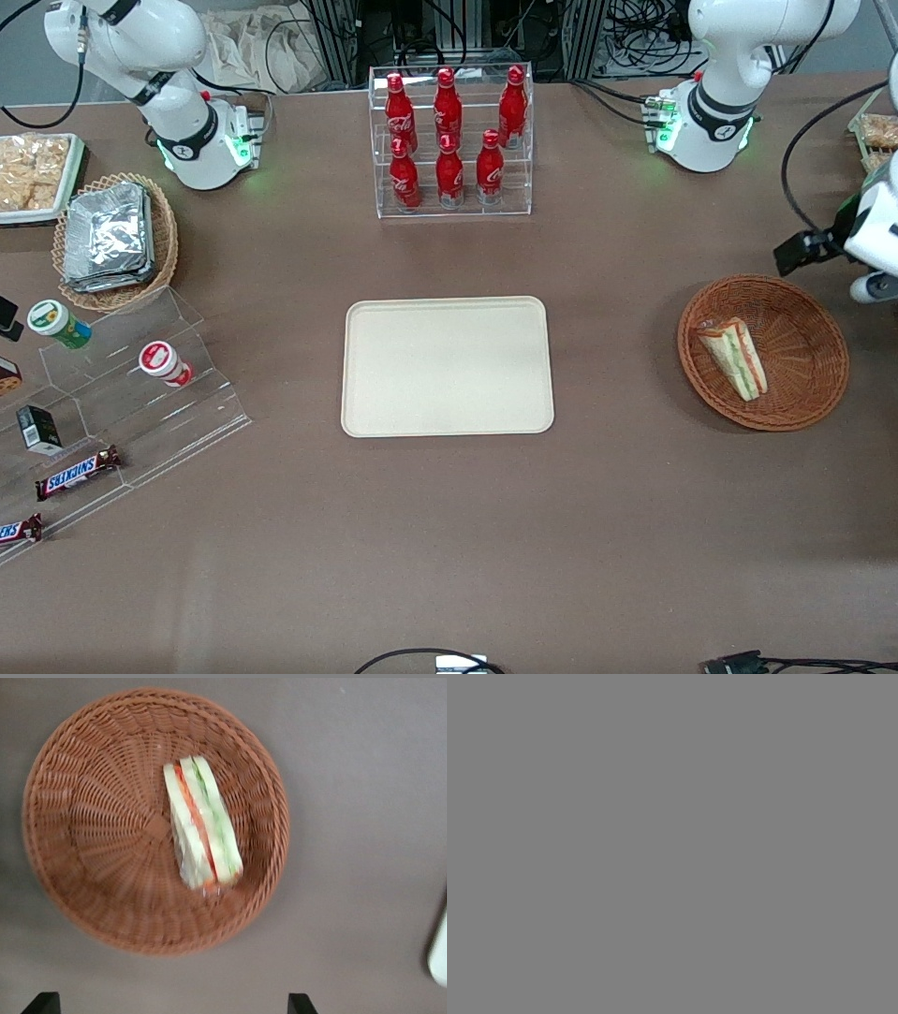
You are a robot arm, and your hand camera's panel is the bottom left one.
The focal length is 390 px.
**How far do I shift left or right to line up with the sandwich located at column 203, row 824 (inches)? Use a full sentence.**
I need to move sideways to line up with the sandwich located at column 203, row 824, and the move is 0.4 inches right.

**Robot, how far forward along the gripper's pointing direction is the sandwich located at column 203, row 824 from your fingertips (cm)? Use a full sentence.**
The approach-axis offset between the TCP and the sandwich located at column 203, row 824 is 22.6 centimetres.

